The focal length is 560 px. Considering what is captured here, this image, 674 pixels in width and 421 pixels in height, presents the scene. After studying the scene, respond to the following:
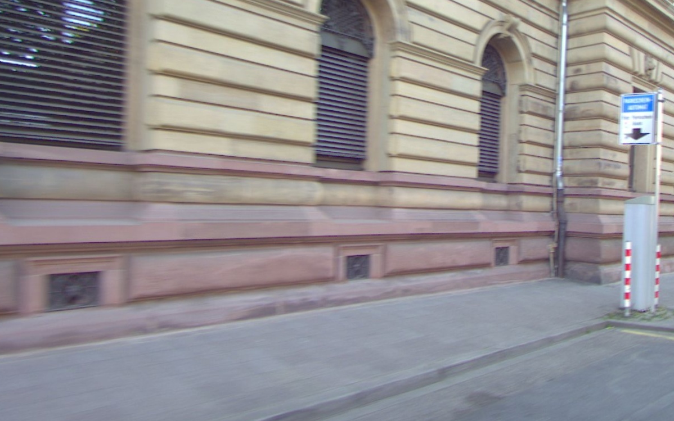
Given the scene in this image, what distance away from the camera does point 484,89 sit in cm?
1005

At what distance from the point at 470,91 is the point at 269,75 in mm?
3832

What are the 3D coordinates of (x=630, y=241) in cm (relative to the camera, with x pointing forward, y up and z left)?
(764, -43, -420)

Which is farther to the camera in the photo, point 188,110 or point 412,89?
point 412,89

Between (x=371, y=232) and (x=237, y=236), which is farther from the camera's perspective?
(x=371, y=232)

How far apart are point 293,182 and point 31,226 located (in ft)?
9.11

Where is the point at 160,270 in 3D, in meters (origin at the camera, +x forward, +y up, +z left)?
(5.69, -0.56, 1.72)

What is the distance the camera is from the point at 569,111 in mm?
10751

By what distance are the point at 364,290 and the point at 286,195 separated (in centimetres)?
166

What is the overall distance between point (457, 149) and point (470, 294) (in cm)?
223

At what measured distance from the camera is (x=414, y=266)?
26.3ft

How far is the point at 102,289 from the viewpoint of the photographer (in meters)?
5.53

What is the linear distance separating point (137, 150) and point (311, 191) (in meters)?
2.02

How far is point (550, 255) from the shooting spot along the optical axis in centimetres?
1053

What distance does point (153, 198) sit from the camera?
19.2ft

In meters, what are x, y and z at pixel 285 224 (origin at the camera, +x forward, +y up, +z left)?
(6.56, -0.16, 0.58)

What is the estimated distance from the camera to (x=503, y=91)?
10.4m

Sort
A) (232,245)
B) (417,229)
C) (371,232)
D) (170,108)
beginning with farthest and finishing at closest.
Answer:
(417,229)
(371,232)
(232,245)
(170,108)

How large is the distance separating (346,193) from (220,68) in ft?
8.06

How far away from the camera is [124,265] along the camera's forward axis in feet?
18.2

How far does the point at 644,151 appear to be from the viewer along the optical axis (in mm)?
12077

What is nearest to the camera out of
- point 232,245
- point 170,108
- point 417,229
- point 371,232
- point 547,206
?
point 170,108

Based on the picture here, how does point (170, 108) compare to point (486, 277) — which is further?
point (486, 277)
